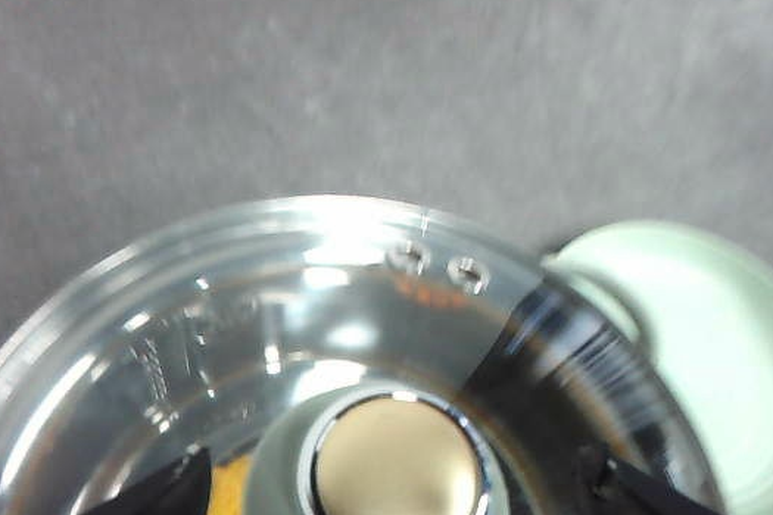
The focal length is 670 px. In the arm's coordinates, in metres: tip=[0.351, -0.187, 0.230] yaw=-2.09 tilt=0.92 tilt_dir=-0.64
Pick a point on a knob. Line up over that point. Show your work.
Knob: at (398, 486)
Going straight down, the gripper lands at: (377, 505)
Offset right in the picture ≈ 0.005 m
Offset up in the picture ≈ 0.004 m
Picture right, in the arm's axes = (cos(yaw), sin(yaw)) = (cos(-2.09), sin(-2.09)) = (-0.496, -0.868)
Picture up, in the arm's axes = (-sin(yaw), cos(yaw)) = (0.868, -0.496)
Move = offset right × picture right + offset up × picture up = 0.005 × (-0.496, -0.868) + 0.004 × (0.868, -0.496) = (0.001, -0.006) m
Goal = tip + move = (0.351, -0.187) + (0.001, -0.006) = (0.352, -0.193) m
Distance to move = √(0.001² + (-0.006)²) = 0.006 m
Lined up already (within 0.02 m)? 0.006 < 0.02, so yes
